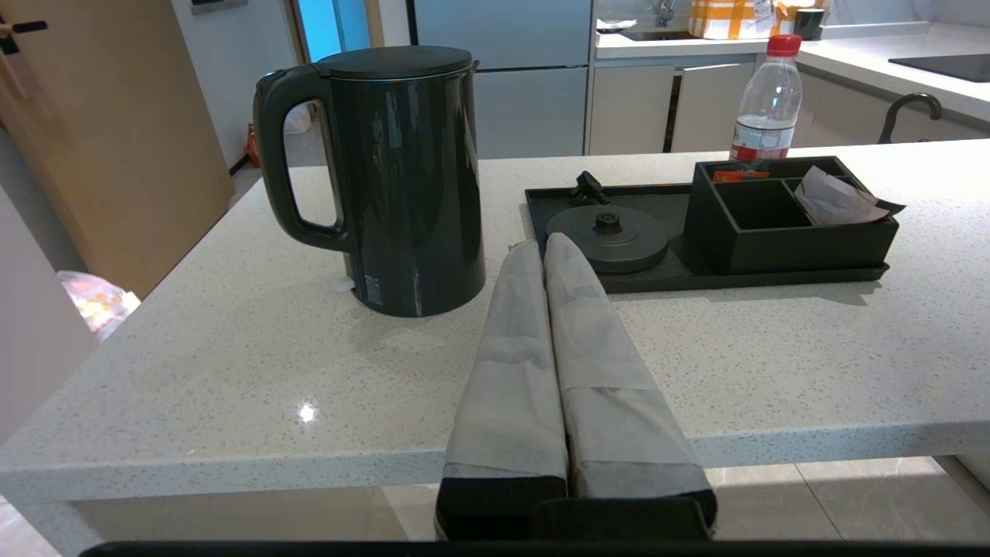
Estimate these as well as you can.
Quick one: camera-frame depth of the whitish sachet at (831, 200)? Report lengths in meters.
0.504 m
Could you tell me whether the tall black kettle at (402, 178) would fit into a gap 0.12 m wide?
No
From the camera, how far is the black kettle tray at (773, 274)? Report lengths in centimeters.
51.6 cm
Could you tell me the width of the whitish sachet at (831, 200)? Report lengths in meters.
0.042 m
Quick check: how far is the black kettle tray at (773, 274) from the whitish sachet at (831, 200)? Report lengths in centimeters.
9.1 cm
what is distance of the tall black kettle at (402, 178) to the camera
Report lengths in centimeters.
41.8 cm
